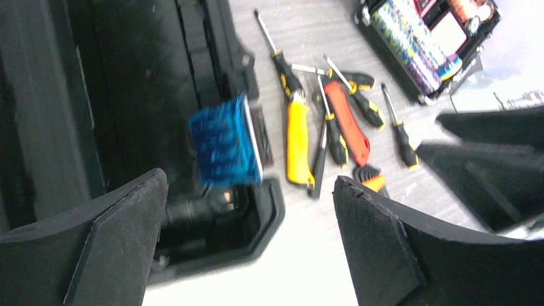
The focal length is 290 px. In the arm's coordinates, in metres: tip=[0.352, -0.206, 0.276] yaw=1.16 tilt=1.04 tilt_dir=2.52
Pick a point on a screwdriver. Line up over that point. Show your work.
Screwdriver: at (396, 126)
Where the gripper would land: (203, 181)
Offset right in the picture ~ 0.355 m
Offset up in the picture ~ 0.096 m
Picture right, in the arm's axes = (cos(yaw), sin(yaw)) = (cos(1.16), sin(1.16)) = (0.399, 0.917)
Picture up, in the arm's axes = (-sin(yaw), cos(yaw)) = (-0.917, 0.399)
Move = offset right * picture right + offset up * picture up = 0.355 * (0.399, 0.917) + 0.096 * (-0.917, 0.399) = (0.054, 0.364) m
New position = tip + move = (0.352, -0.206) + (0.054, 0.364) = (0.406, 0.158) m
Distance to move = sqrt(0.054**2 + 0.364**2) = 0.368 m
Lined up before the move (within 0.02 m)? 0.368 >= 0.02, so no
